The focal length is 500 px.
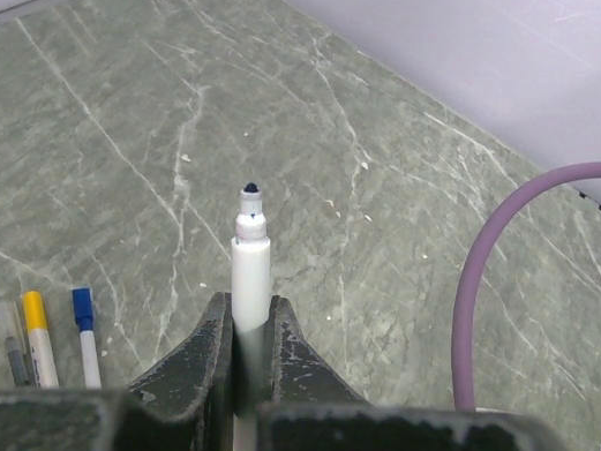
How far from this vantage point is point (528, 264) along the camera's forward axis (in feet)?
1.76

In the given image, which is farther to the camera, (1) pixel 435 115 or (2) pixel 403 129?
(1) pixel 435 115

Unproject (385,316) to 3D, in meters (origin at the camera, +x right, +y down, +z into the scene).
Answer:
(0.075, 0.080, 0.438)

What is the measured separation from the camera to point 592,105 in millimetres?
640

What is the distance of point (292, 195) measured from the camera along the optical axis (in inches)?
19.36

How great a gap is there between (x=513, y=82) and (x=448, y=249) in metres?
0.30

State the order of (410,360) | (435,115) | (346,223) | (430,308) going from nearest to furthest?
(410,360) → (430,308) → (346,223) → (435,115)

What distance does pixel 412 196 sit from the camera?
0.55m

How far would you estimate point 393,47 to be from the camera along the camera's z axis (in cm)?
73.7

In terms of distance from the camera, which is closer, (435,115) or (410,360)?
(410,360)

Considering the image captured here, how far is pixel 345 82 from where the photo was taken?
25.32 inches

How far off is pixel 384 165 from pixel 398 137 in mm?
60

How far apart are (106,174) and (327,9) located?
0.47 m

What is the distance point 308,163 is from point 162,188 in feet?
0.52

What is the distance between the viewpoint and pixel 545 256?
0.55 metres

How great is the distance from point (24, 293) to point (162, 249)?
0.11 m

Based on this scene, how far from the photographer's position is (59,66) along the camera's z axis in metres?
0.50

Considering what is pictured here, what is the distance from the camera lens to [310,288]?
43.1 cm

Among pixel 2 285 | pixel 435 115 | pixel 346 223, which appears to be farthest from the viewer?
pixel 435 115

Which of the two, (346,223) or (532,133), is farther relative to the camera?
(532,133)

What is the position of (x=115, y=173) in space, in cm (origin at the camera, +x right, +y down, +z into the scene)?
(-16.6, -4.6, 44.2)

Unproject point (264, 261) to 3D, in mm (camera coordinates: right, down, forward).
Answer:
(-8, 8, 112)

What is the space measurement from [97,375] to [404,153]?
41.1 centimetres
